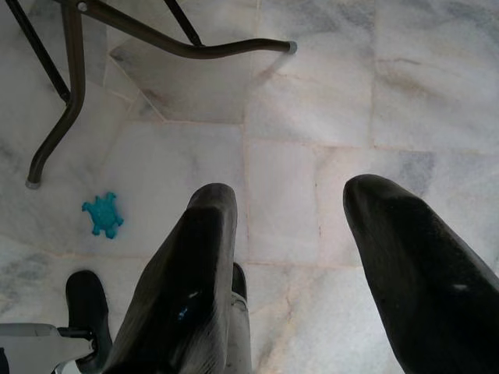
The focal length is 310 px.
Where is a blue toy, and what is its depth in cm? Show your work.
Location: (102, 216)
Edge pixels: (96, 196), (111, 238)
Size in pixels = √((111 − 96)² + (238 − 196)²) = 45 px
Real size ≈ 9.2 cm
Depth = focal length × real size / size in pixels = 310 × 9.2 / 45 = 63.4 cm
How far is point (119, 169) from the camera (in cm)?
66.4
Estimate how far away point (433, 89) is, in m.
0.703
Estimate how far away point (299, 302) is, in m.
0.629
